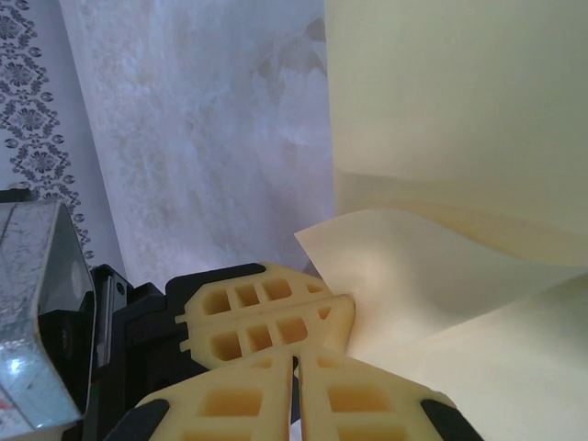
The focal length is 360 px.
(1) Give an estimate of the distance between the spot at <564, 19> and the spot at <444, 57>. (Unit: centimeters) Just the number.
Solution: 2.7
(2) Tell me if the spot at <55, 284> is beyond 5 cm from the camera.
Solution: Yes.
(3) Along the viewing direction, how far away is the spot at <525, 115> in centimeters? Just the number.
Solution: 8.3
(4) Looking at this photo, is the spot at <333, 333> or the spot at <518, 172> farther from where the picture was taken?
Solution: spot at <333, 333>
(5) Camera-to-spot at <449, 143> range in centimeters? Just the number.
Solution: 10.0
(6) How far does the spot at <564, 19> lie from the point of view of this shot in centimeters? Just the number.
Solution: 7.4
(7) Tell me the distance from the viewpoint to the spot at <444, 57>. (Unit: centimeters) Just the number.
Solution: 9.5
